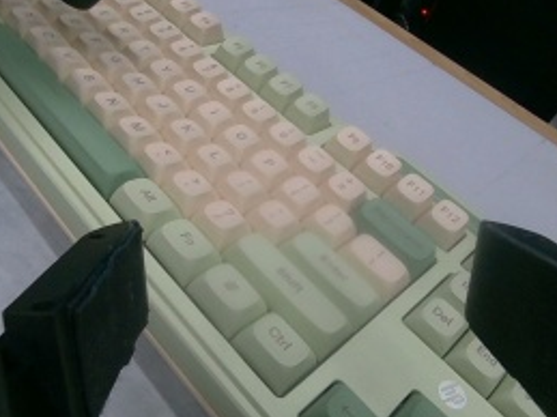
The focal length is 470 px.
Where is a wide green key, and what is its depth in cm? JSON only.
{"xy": [108, 166], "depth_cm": 17.3}
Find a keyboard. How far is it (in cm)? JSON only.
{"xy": [158, 130], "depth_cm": 20.3}
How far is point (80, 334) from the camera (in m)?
0.069
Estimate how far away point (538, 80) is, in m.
1.502
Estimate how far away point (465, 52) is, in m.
1.681
